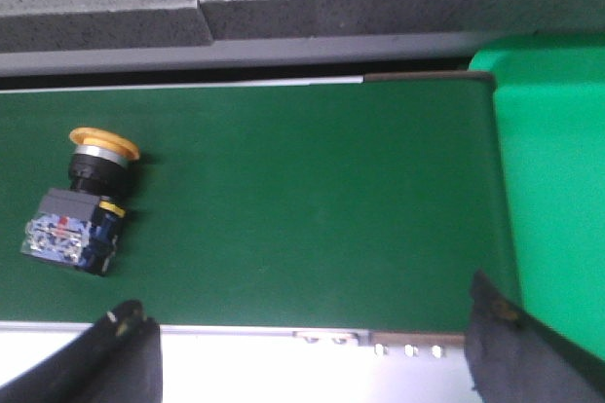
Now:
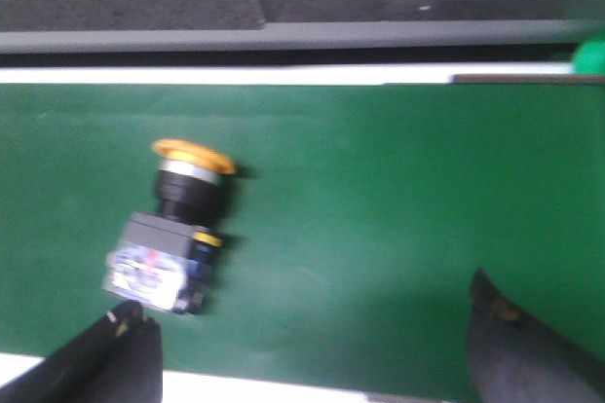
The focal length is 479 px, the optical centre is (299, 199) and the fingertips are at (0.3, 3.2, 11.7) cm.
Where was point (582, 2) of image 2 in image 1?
[467, 17]
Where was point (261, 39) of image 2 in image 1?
[211, 56]
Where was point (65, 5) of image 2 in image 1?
[40, 27]
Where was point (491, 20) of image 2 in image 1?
[398, 35]
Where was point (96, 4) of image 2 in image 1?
[67, 26]
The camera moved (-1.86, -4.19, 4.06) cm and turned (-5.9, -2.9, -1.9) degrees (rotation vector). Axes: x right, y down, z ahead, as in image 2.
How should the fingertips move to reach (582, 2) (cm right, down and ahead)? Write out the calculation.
Match in image 1: (467, 17)
Lens distortion: small
With the camera's turn undone = (467, 17) rotated by (5.9, 2.9, 1.9) degrees = (511, -40)
Shift in x = 511 - 582 = -71 px
Pixels from centre = 511 - 299 = 212 px
Depth = (focal length × move right - pixels from centre × move ahead) / shift = (479 × (-1.86) - 212 × 4.06) / (-71) = (-890.94 - 860.72) / (-71) = -1751.66 / (-71) = 24.7 cm
Right of the camera = (x - centre x) × depth / focal length = (582 - 299) × 24.7 / 479 = 14.6 cm
Down from the camera = (y - centre y) × depth / focal length = (2 - 199) × 24.7 / 479 = -10.2 cm
From the fingertips = (right, down, depth) - fingertips = (14.6, -10.2, 24.7) - (0.3, 3.2, 11.7) = (14.3, -13.4, 13.0) cm
Is that point where the fingertips would close? no
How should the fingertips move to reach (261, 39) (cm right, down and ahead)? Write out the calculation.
Match in image 1: (211, 56)
Lens distortion: small
With the camera's turn undone = (211, 56) rotated by (5.9, 2.9, 1.9) degrees = (239, -1)
Shift in y = -1 - 39 = -40 px
Pixels from centre = -1 - 199 = -200 px
Depth = (focal length × move down - pixels from centre × move ahead) / shift = (479 × (-4.19) - (-200) × 4.06) / (-40) = (-2007.01 - (-812)) / (-40) = -1195.01 / (-40) = 29.9 cm
Right of the camera = (x - centre x) × depth / focal length = (261 - 299) × 29.9 / 479 = -2.4 cm
Down from the camera = (y - centre y) × depth / focal length = (39 - 199) × 29.9 / 479 = -10.0 cm
From the fingertips = (right, down, depth) - fingertips = (-2.4, -10.0, 29.9) - (0.3, 3.2, 11.7) = (-2.7, -13.2, 18.2) cm
Is that point where the fingertips would close? no
